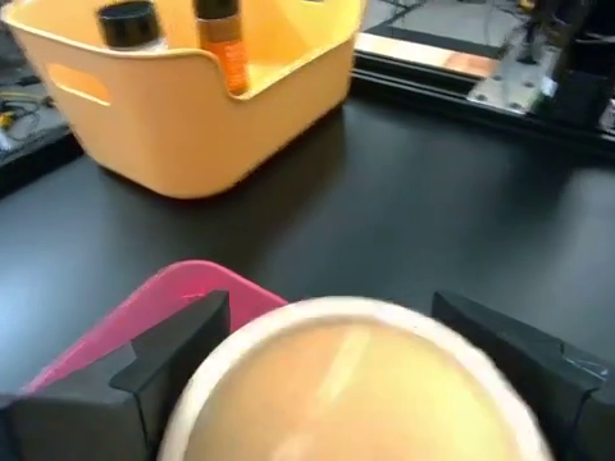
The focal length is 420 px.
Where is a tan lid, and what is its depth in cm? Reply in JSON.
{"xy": [344, 379], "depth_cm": 8.7}
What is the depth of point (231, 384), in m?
0.08
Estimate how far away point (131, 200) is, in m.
0.32
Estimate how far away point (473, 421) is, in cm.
7.6
